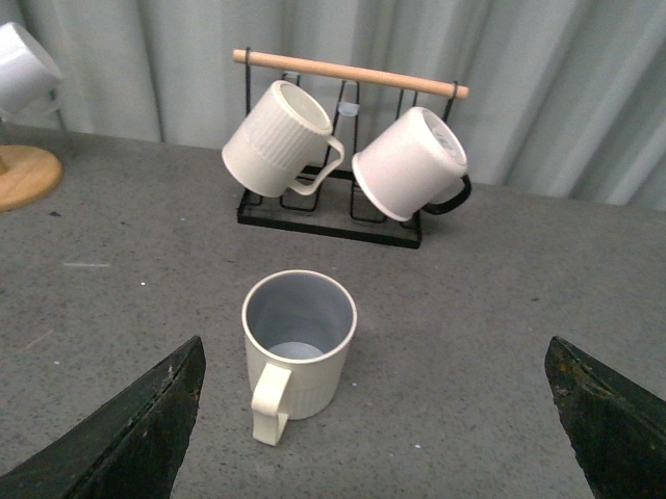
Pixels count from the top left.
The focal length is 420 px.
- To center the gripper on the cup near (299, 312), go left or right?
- Going by the photo, left.
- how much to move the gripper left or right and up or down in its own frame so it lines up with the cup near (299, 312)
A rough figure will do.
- The gripper should go 4 cm to the left and 15 cm down.
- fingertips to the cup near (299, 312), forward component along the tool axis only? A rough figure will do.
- 21 cm along the approach axis.
